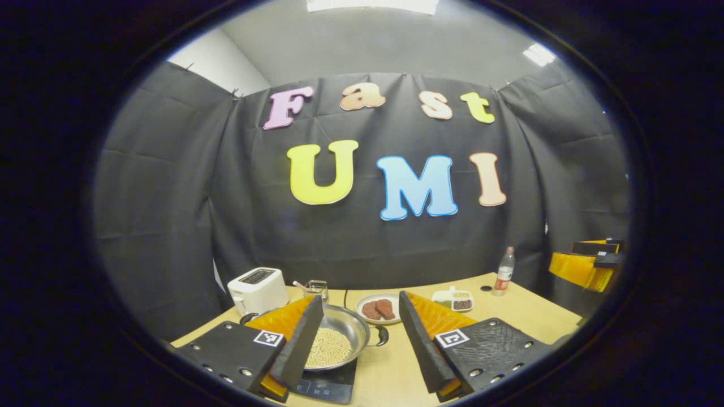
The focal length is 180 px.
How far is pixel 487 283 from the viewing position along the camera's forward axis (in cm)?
64.3

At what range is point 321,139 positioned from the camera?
85.8 cm

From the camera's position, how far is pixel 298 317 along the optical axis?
100 mm

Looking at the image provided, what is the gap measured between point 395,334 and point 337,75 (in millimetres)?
1643

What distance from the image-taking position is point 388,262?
2.734 ft

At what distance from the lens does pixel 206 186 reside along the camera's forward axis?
0.756m

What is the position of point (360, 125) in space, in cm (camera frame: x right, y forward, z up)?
(-1.0, 86.7, 48.6)

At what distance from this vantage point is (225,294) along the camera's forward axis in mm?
744

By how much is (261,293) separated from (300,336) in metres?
0.541

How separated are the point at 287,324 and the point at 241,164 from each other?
1.040 metres

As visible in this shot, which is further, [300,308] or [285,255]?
[285,255]

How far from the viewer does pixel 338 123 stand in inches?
34.32

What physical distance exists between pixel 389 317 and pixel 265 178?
90.7 centimetres

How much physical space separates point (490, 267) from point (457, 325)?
1.042 meters

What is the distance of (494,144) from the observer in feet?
2.766

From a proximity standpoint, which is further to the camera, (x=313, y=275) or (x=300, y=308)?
(x=313, y=275)

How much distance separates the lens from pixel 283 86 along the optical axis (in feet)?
3.063

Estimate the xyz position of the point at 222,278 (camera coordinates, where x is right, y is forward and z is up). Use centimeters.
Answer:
(-85.5, 77.9, -49.9)

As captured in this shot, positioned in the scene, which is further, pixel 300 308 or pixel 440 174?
pixel 440 174

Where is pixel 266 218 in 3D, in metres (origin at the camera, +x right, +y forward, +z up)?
(-0.482, 0.826, -0.067)

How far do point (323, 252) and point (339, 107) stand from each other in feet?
2.962
